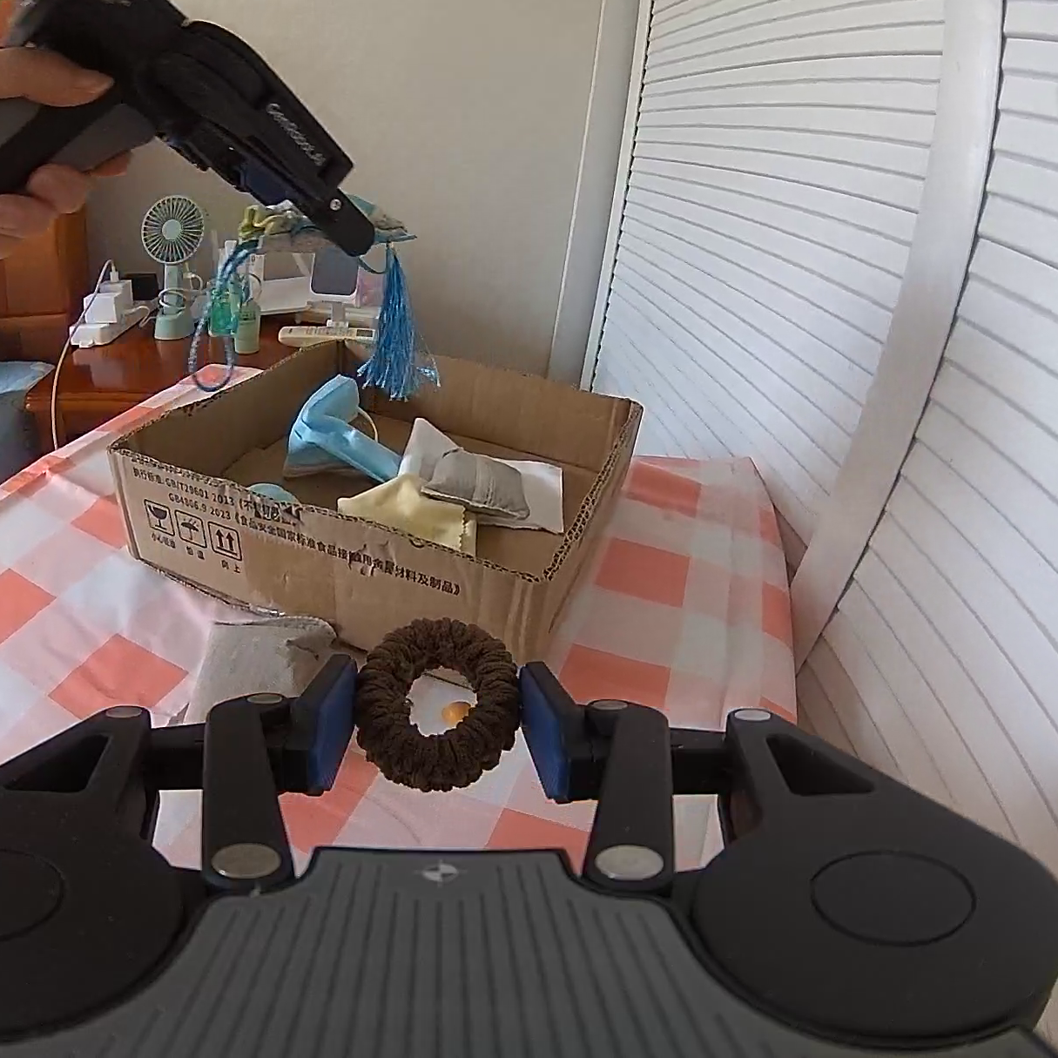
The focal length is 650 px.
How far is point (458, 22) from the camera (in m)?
0.812
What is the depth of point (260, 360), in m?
0.823
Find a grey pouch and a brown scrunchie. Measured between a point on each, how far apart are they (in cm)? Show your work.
Grey pouch: at (488, 486), depth ≈ 38.9 cm
Brown scrunchie: at (449, 761), depth ≈ 12.1 cm
Offset across the image ≈ 7.4 cm
Depth offset = 38.9 − 12.1 = 26.8 cm
Distance = √(offset across the image² + depth offset²) = √(7.4² + 26.8²) = 27.8 cm
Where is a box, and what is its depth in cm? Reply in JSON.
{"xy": [516, 419], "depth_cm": 49.6}
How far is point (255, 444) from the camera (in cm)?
46.1
